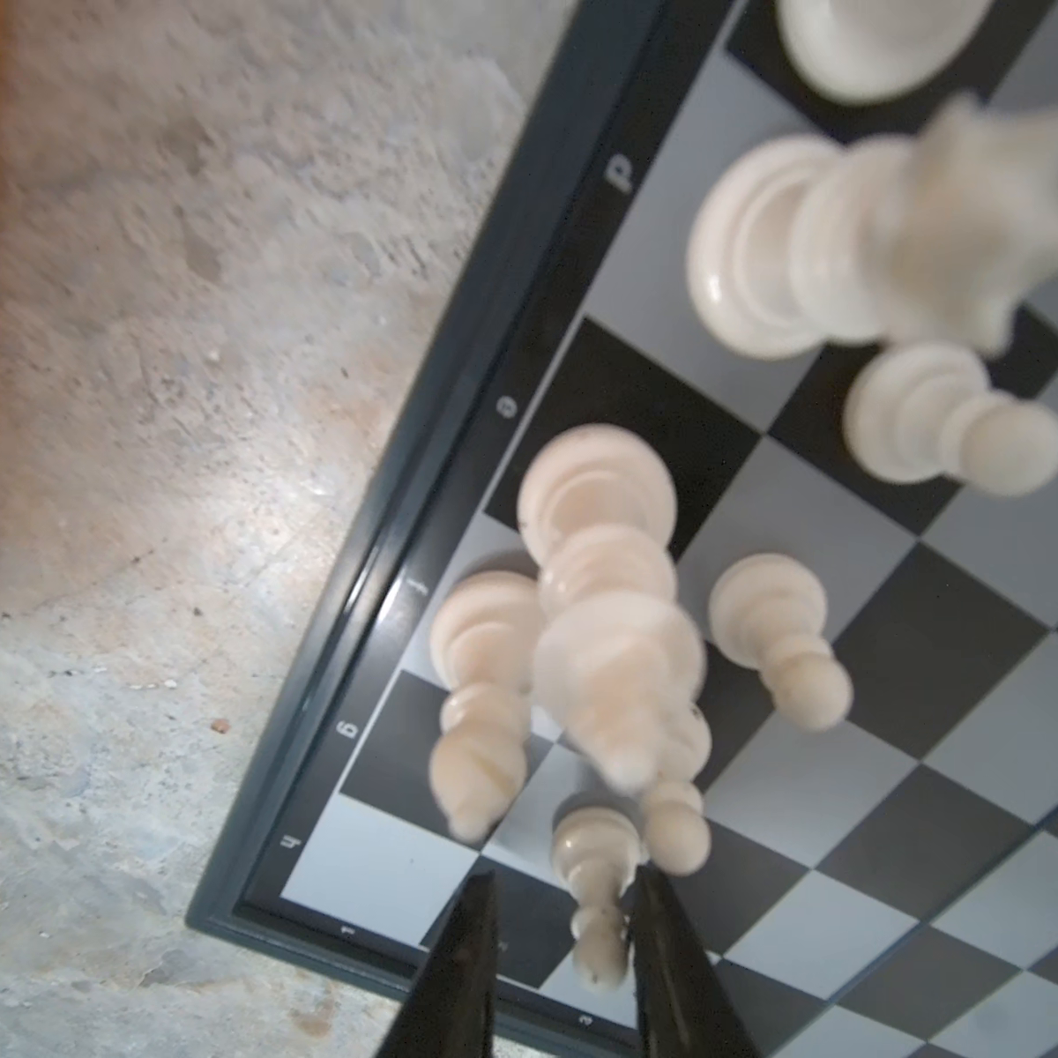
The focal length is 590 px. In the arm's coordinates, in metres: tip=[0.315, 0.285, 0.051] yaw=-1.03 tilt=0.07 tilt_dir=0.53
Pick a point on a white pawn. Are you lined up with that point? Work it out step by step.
White pawn: at (599, 906)
Going straight down, the gripper lands at: (556, 909)
Error right in the picture ≈ 0.007 m
Error up in the picture ≈ 0.000 m
Picture right, in the arm's axes = (cos(yaw), sin(yaw)) = (cos(-1.03), sin(-1.03)) = (0.515, -0.857)
Picture up, in the arm's axes = (-sin(yaw), cos(yaw)) = (0.857, 0.515)
Move = error right · picture right + error up · picture up = 0.007 · (0.515, -0.857) + 0.000 · (0.857, 0.515) = (0.004, -0.006) m
Target = tip + move = (0.315, 0.285) + (0.004, -0.006) = (0.319, 0.279) m
Length of the move = √(0.004² + (-0.006)²) = 0.007 m
Lined up (within 0.02 m)? 0.007 < 0.02, so yes
